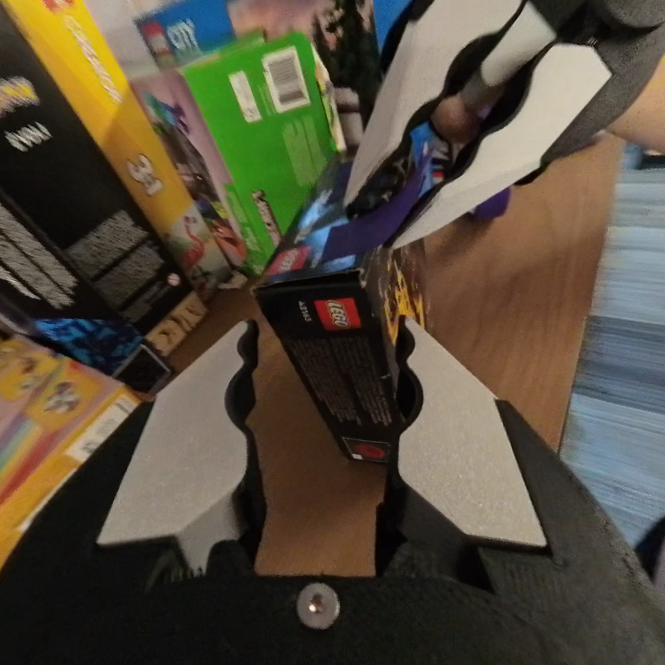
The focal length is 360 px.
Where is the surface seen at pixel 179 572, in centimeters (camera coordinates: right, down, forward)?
(-2.7, 4.3, 6.2)

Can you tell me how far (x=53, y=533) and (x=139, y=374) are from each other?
267mm

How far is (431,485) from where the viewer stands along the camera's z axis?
6.9 centimetres

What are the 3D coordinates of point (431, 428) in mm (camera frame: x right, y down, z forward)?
(23, 22, 83)

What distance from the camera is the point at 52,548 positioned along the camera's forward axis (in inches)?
2.30

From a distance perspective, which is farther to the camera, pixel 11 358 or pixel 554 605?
pixel 11 358

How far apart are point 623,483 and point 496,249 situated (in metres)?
1.306

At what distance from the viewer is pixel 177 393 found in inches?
3.68

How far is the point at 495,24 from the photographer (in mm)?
136

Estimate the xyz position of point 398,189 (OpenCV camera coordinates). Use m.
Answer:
(0.027, -0.058, 0.154)

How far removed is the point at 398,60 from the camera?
13.7 cm

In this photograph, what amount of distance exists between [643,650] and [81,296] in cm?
31.0

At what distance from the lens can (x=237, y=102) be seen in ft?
0.886

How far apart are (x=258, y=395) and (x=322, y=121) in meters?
0.211

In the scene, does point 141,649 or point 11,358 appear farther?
point 11,358

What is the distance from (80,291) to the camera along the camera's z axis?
0.254 m

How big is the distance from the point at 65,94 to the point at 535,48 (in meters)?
0.284

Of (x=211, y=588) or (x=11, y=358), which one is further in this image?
(x=11, y=358)

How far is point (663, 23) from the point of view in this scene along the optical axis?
141 mm

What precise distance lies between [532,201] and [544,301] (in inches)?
5.82

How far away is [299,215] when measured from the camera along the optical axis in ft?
0.545
